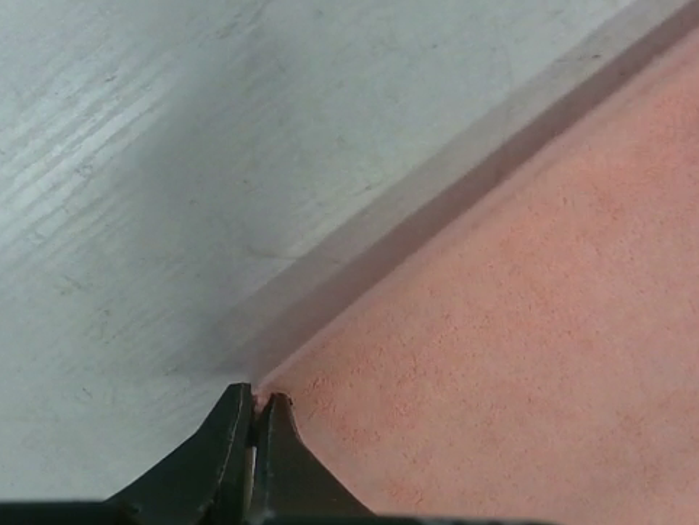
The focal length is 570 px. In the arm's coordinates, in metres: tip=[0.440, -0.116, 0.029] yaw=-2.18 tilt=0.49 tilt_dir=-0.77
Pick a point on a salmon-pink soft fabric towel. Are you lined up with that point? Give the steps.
Salmon-pink soft fabric towel: pixel (544, 367)
Going straight down, the gripper lands at: (254, 378)
Error right in the image: about 0.084 m
Error up in the image: about 0.002 m
Image right, in the arm's axes = (cos(yaw), sin(yaw)) = (cos(-2.18), sin(-2.18)) = (-0.572, -0.820)
Image up, in the arm's axes = (-sin(yaw), cos(yaw)) = (0.820, -0.572)
Move = error right * image right + error up * image up = 0.084 * (-0.572, -0.820) + 0.002 * (0.820, -0.572) = (-0.046, -0.070) m
New position = tip + move = (0.440, -0.116) + (-0.046, -0.070) = (0.394, -0.186) m
Distance to move = sqrt((-0.046)^2 + (-0.070)^2) = 0.084 m
Lined up (within 0.02 m)? 0.084 >= 0.02, so no
